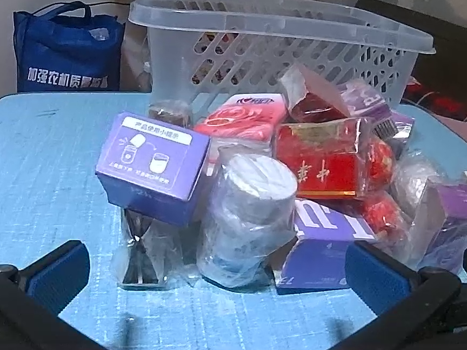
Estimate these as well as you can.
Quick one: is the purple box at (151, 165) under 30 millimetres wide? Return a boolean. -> false
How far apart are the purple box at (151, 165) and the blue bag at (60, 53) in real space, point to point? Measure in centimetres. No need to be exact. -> Best guess: 75 centimetres.
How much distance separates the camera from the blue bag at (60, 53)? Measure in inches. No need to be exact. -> Approximately 33 inches.
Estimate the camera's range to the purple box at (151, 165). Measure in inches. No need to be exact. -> Looks like 8 inches.
